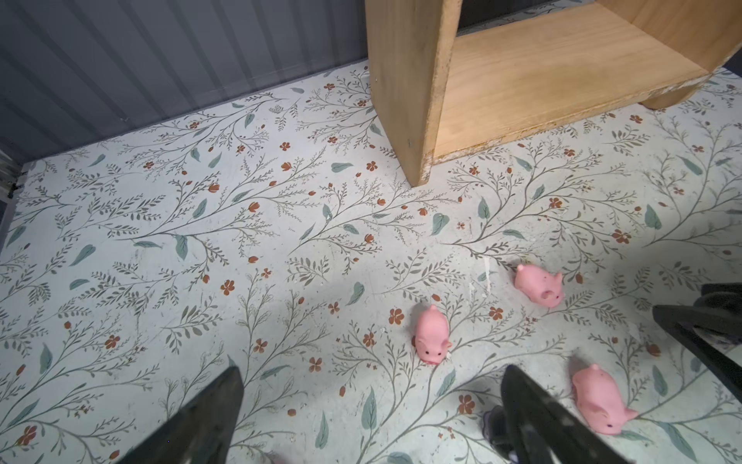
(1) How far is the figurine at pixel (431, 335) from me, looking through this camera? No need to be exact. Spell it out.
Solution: Ten inches
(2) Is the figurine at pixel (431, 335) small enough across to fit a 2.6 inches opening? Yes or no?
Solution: Yes
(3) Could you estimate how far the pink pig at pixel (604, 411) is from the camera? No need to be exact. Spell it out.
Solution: Eight inches
